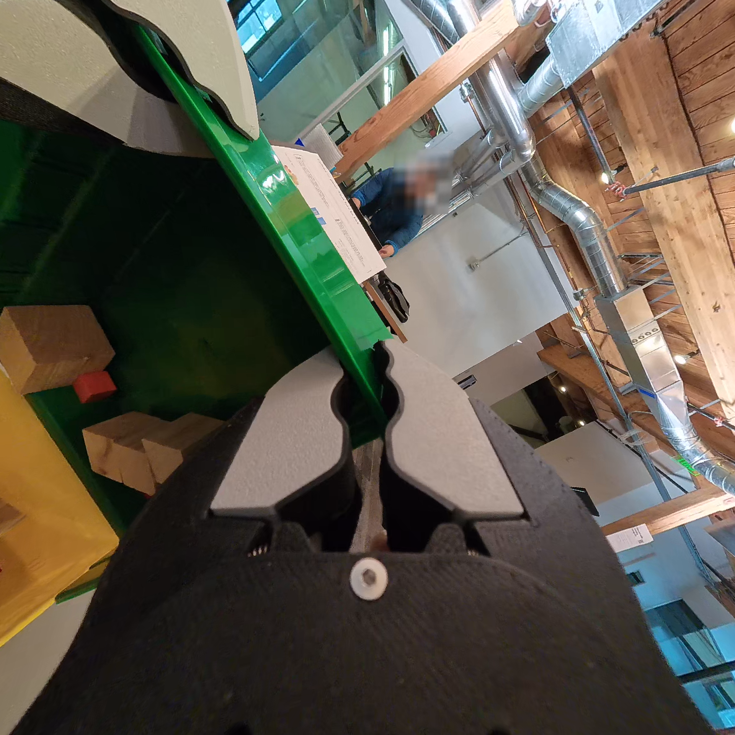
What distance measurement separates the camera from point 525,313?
4.641m

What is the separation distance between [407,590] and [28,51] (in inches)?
6.45

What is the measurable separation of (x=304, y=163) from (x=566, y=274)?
188.02 inches

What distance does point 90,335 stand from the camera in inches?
10.00

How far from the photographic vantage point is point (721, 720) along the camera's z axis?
4879 mm

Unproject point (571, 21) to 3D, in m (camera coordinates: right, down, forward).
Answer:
(1.122, -1.902, 1.694)

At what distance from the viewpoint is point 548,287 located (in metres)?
4.499

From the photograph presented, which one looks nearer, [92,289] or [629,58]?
[92,289]

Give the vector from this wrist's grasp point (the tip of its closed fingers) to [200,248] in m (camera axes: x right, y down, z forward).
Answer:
(-0.118, -0.074, 0.074)

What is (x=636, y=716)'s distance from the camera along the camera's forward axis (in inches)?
1.48

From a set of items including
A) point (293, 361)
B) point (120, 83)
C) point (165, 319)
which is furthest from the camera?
point (165, 319)

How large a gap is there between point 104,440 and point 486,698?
0.286m

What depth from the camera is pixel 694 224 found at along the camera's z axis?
2474mm

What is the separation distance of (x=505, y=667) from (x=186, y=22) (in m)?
0.179

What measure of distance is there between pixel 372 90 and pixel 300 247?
16.613 ft

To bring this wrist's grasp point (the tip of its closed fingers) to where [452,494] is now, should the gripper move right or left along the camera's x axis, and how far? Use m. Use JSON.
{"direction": "right", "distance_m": 0.018}

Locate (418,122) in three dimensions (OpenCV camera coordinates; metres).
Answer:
(0.658, -3.182, 4.002)

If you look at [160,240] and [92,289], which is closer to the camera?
[160,240]

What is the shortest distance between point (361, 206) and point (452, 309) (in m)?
2.779

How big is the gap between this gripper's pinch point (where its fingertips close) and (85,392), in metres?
0.265

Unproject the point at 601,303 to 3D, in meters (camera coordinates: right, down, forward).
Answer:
(2.348, -0.643, 3.093)

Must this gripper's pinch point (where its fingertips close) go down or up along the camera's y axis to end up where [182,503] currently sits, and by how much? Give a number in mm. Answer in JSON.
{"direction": "down", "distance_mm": 38}

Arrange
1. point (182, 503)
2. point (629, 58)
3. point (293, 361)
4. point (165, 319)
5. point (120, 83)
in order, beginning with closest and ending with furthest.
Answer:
point (182, 503) → point (120, 83) → point (293, 361) → point (165, 319) → point (629, 58)

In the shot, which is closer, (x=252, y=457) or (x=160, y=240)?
(x=252, y=457)

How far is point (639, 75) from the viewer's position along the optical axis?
2.193m

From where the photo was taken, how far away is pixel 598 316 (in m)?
4.047

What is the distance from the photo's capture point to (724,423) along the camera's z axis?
2927mm
